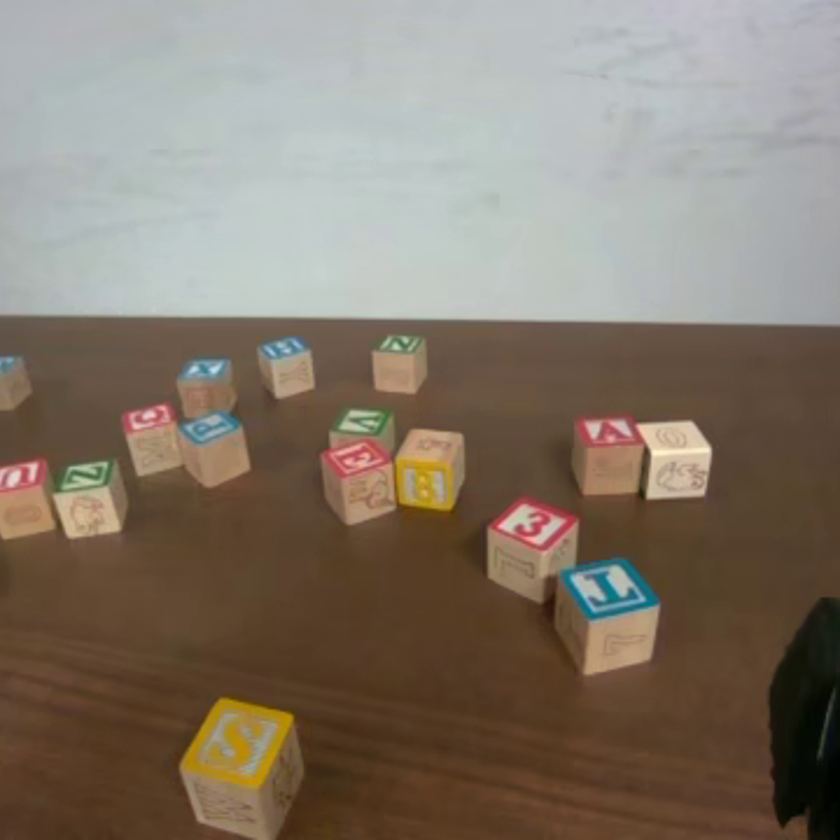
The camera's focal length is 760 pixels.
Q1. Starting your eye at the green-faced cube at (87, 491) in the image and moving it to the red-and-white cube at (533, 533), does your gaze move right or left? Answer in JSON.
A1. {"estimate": "right"}

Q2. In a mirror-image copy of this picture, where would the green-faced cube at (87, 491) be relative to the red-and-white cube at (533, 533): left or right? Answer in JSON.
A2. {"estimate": "right"}

